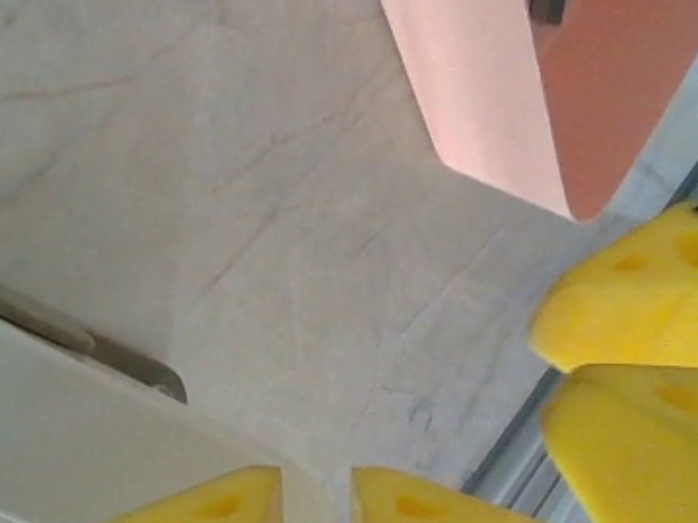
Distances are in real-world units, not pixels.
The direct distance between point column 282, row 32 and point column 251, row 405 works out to 8.9 cm.
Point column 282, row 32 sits 16.2 cm from the camera.
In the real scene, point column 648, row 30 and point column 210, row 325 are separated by 18.3 cm, point to point.
